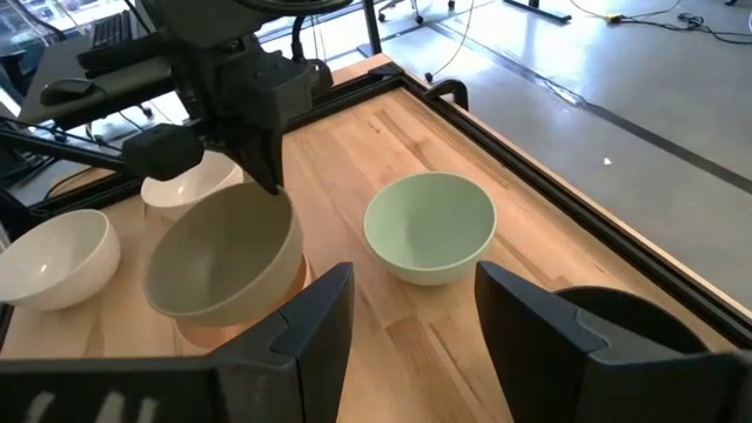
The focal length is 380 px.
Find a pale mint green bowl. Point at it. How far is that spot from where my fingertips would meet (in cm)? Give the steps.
Where the fingertips would meet: at (420, 277), depth ≈ 10.9 cm
Pale mint green bowl: at (429, 222), depth ≈ 50.5 cm
Ahead = object depth - fingertip depth = 50.5 - 10.9 = 39.6 cm
Right of the fingertips ≈ 5.0 cm
Down from the fingertips ≈ -0.5 cm
Distance = √(ahead² + right² + down²) = √(39.6² + 5.0² + (-0.5)²) = 39.9 cm
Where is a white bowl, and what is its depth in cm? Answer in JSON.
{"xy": [59, 263], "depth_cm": 54.9}
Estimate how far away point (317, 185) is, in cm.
62.9
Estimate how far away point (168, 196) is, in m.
0.597
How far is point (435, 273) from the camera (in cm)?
38.6
